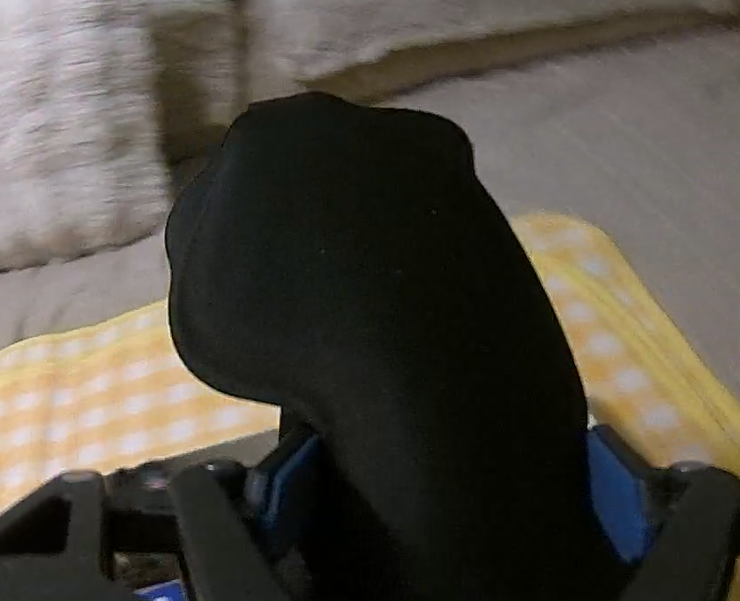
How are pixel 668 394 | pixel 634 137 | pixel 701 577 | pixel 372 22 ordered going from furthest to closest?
pixel 372 22, pixel 634 137, pixel 668 394, pixel 701 577

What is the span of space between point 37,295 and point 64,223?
0.086 m

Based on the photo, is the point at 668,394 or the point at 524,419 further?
the point at 668,394

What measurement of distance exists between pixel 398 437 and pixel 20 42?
0.754m

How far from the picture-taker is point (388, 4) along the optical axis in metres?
0.814

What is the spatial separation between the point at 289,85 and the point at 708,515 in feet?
2.781

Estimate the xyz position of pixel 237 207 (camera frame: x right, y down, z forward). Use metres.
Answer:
(-0.030, -0.021, 0.145)

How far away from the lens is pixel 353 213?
0.451ft

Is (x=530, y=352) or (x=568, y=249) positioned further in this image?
(x=568, y=249)

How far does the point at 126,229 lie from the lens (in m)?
0.706

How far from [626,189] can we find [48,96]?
0.634 metres

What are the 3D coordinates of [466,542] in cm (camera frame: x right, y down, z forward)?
(1.5, 4.1, 10.6)

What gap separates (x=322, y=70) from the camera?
0.823 m

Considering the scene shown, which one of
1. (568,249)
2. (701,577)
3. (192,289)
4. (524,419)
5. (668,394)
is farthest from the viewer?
(568,249)

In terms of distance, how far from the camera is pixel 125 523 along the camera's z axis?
8.6cm

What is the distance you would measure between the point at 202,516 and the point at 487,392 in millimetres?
58

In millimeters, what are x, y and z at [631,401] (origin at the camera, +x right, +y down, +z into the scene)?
(171, 68, 406)

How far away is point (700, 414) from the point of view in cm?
38.0

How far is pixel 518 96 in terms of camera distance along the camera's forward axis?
80.8 centimetres

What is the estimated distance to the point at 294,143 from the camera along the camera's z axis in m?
0.149

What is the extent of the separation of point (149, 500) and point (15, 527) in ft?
0.070

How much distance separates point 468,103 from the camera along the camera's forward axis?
818mm
